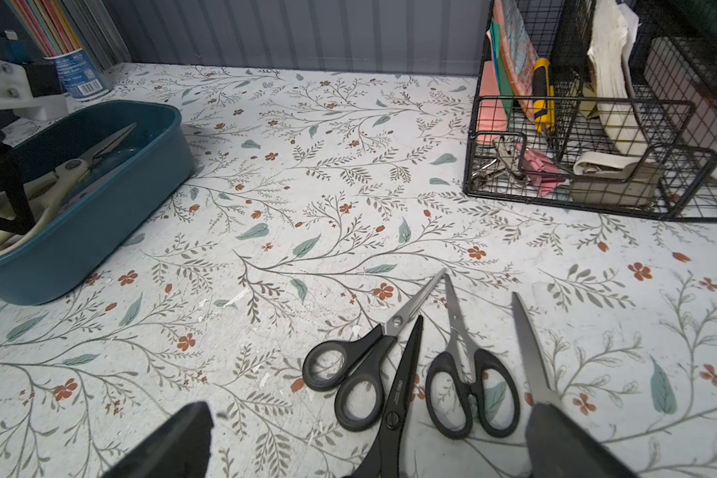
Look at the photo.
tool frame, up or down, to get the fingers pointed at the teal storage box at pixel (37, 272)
down
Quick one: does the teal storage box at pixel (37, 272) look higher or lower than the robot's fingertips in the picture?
higher
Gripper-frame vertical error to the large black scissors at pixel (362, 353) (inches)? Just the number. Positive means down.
3.7
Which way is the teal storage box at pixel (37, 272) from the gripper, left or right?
left
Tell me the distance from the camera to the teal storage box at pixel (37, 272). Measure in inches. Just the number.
10.8
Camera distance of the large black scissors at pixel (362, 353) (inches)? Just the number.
9.6
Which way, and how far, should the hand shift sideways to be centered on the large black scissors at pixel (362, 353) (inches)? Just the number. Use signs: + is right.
-0.4
